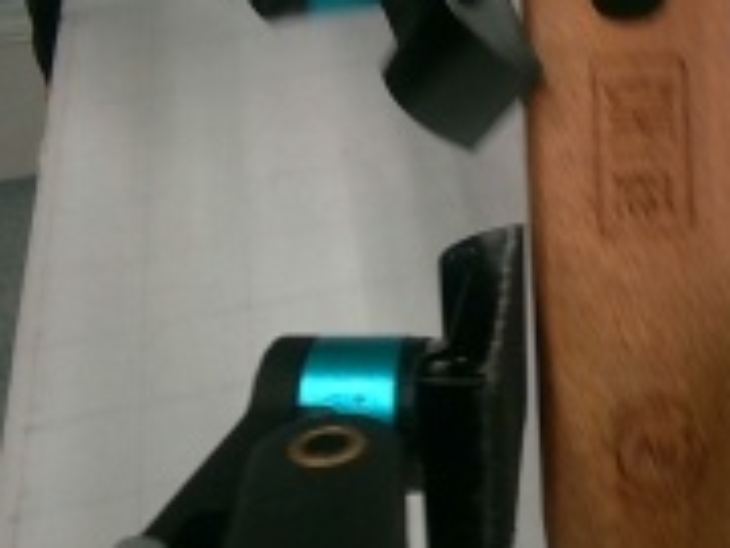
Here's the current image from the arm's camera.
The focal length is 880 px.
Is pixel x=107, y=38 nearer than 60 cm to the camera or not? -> yep
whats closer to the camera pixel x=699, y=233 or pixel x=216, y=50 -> pixel x=699, y=233
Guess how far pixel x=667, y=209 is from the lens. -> 8.4 cm
